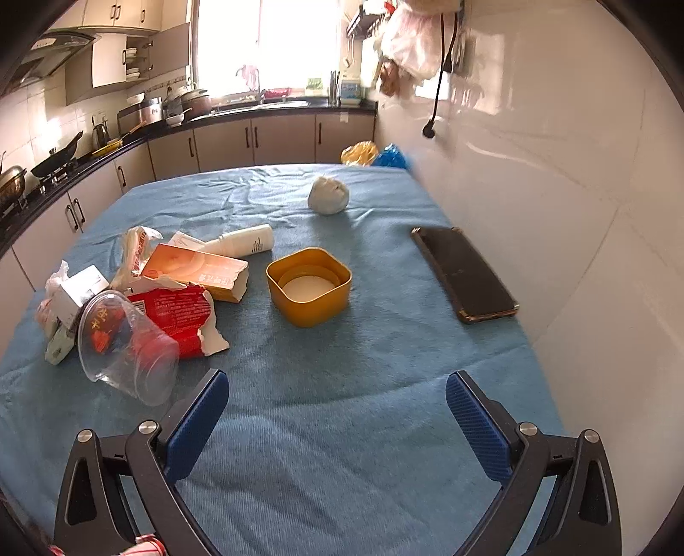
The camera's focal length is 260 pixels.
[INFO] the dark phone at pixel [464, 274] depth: 277 mm.
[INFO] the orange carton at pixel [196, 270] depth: 224 mm.
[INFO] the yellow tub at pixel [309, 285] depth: 261 mm.
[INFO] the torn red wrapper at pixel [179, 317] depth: 209 mm.
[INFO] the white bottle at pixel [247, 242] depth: 277 mm.
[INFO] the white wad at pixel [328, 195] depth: 345 mm.
